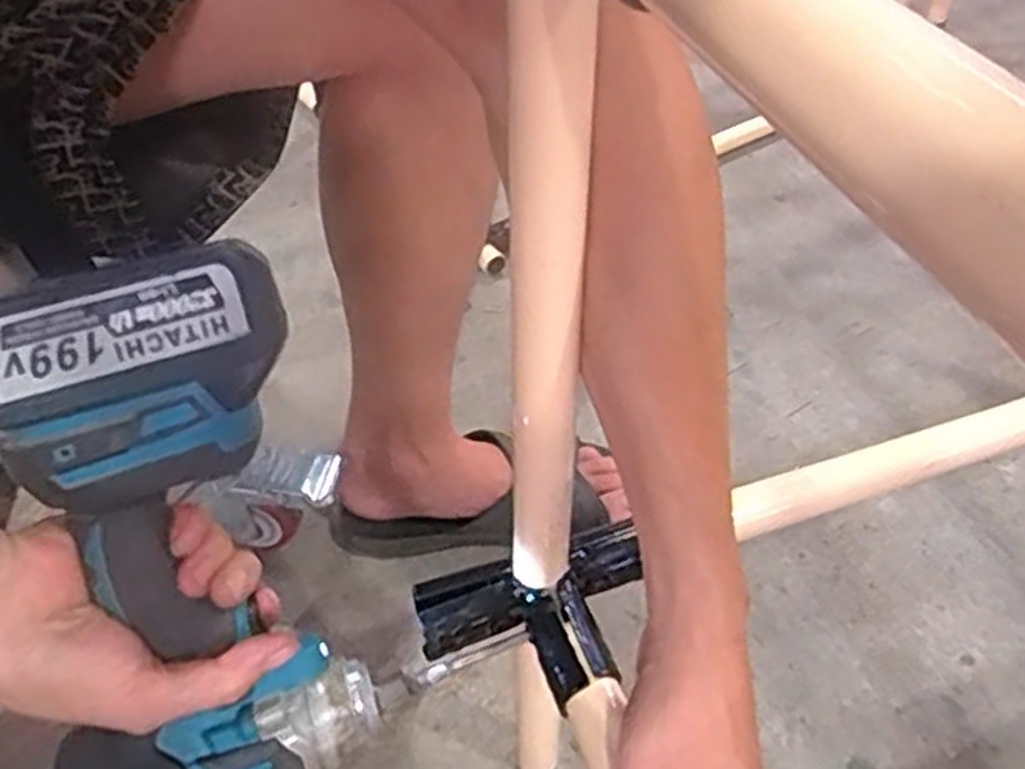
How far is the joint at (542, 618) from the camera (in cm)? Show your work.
Edge pixels: (422, 643), (641, 577)
Actual size ≈ 11.2 cm
Size in the image = sqrt((641 - 422)^2 + (643 - 577)^2) = 229 px
Focal length ≈ 890 px
Distance from the camera = focal length * actual size / size in the image = 890 * 11.2 / 229 = 43.5 cm
